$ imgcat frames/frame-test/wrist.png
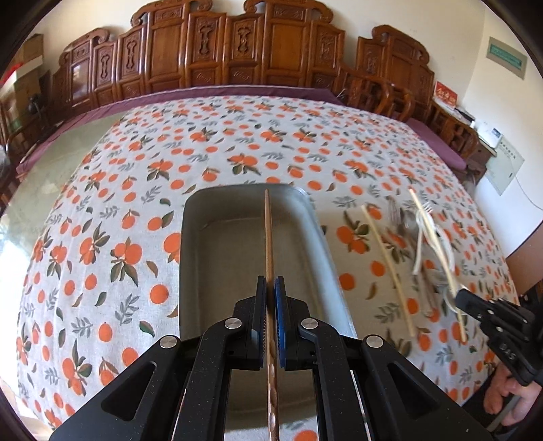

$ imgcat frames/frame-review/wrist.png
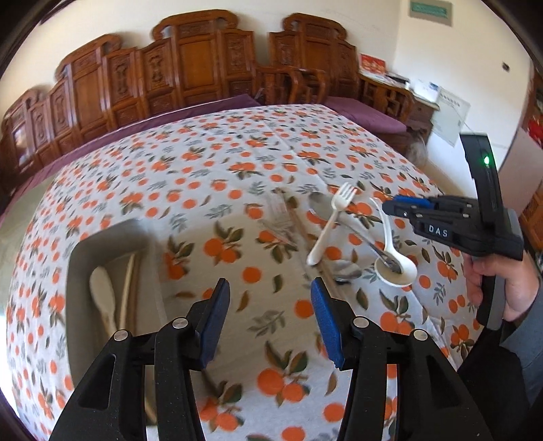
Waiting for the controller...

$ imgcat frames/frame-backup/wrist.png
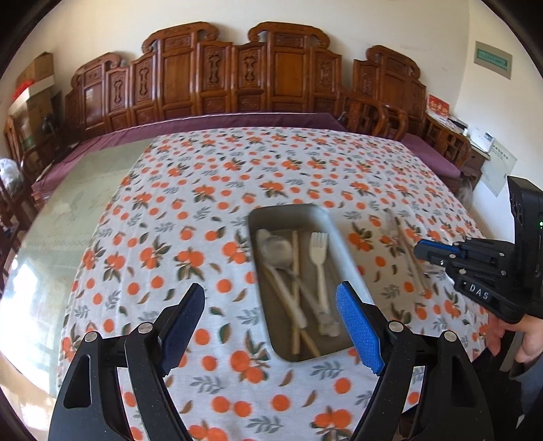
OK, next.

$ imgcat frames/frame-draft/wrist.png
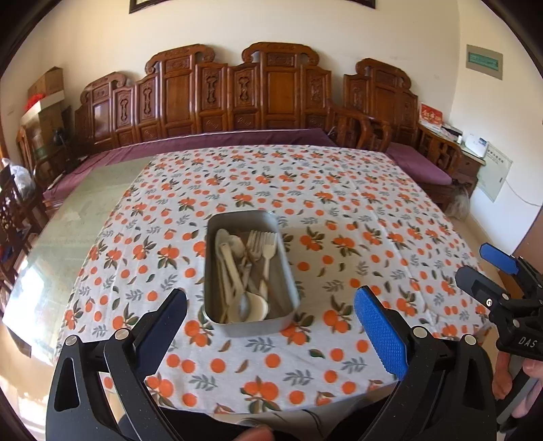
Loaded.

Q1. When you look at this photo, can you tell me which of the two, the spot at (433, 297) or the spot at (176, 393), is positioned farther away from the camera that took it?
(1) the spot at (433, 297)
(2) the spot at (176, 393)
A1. (1)

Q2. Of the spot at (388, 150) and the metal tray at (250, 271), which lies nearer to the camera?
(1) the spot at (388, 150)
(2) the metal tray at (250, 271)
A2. (2)

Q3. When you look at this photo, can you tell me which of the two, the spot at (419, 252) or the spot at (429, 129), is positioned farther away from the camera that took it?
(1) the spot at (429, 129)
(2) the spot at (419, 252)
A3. (1)

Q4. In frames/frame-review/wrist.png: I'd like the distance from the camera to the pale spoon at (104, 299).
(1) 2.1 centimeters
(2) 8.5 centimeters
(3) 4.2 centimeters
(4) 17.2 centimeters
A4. (4)

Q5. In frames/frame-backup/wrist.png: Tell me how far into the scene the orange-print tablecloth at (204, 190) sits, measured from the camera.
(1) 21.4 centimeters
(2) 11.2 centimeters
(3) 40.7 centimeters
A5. (3)

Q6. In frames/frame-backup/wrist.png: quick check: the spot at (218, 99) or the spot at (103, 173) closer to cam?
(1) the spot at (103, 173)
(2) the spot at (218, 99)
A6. (1)

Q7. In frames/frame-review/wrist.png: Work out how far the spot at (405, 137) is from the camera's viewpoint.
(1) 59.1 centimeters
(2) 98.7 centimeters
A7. (2)

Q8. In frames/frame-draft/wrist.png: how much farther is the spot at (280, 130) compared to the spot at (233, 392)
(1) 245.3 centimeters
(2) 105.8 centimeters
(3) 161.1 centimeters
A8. (2)

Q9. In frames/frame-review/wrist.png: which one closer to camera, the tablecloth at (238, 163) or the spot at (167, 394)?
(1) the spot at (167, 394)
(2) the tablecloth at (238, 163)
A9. (1)

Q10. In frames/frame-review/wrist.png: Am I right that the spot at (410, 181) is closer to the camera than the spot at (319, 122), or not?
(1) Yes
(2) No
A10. (1)

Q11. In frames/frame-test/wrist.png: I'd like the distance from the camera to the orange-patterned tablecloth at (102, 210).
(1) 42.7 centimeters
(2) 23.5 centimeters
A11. (2)

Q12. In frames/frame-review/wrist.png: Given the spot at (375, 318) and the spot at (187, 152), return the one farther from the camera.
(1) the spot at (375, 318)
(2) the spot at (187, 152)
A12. (2)

